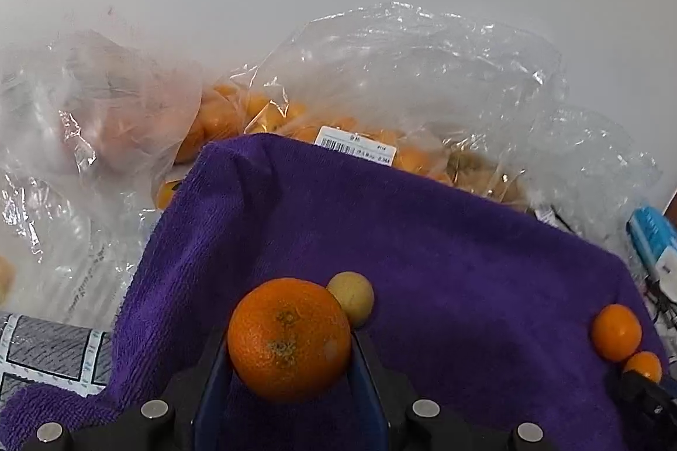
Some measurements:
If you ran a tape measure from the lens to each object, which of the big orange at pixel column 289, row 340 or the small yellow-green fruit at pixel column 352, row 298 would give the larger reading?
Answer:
the small yellow-green fruit
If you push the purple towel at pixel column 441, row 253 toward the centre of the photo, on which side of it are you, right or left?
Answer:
right
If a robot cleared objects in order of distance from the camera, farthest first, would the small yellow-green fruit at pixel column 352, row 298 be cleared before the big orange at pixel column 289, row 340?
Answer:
yes
